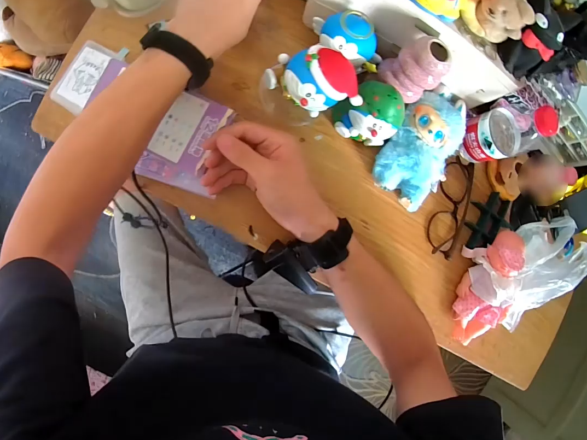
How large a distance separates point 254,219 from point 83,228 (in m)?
0.212

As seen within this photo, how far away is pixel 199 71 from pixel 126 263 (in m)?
0.422

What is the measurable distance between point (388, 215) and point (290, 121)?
0.175 meters

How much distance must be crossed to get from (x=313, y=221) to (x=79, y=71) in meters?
0.369

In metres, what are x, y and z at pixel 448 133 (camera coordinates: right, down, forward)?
(0.196, -0.103, 0.375)

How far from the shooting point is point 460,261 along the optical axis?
1.482 ft

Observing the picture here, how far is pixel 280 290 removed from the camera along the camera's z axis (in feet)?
1.975

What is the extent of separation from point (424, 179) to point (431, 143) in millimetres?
46

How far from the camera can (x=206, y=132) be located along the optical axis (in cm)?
36.2

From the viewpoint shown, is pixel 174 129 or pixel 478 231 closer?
pixel 174 129

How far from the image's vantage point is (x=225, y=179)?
0.363 metres

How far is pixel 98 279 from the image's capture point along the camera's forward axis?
1099 mm

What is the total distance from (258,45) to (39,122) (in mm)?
329

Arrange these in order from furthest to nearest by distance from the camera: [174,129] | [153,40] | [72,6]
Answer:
[72,6] → [174,129] → [153,40]

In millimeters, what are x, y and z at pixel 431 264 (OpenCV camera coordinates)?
(200, 60, 452)

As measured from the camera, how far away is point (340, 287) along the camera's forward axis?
383 millimetres

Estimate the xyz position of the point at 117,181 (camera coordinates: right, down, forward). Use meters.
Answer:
(-0.154, -0.035, 0.269)

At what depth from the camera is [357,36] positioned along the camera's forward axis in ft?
1.028

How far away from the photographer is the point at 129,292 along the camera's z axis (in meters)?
0.554

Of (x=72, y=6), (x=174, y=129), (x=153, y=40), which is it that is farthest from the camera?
(x=72, y=6)

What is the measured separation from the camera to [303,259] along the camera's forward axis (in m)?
0.378

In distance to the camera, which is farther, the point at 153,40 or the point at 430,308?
the point at 430,308
